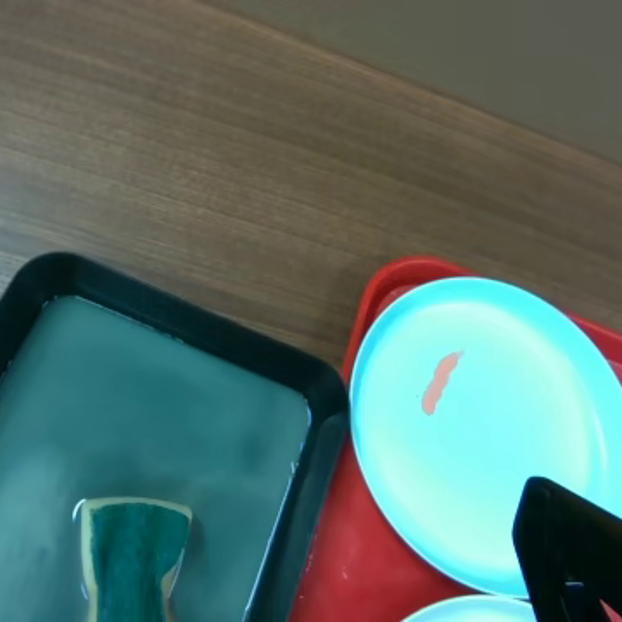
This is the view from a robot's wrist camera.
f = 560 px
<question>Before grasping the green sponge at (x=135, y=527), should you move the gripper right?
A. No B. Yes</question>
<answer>A. No</answer>
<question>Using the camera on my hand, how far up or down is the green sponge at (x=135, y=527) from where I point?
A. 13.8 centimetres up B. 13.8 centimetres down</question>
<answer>B. 13.8 centimetres down</answer>
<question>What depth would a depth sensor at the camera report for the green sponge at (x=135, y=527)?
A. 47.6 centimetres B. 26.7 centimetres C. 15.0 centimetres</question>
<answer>B. 26.7 centimetres</answer>
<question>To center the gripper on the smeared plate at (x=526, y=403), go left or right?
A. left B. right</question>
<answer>B. right</answer>
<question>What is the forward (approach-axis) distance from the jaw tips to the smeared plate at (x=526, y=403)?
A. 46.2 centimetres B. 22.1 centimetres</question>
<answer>B. 22.1 centimetres</answer>
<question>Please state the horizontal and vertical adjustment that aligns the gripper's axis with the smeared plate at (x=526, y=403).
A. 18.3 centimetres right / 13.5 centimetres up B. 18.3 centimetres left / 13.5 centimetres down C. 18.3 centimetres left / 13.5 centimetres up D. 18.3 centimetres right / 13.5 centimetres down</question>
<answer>D. 18.3 centimetres right / 13.5 centimetres down</answer>
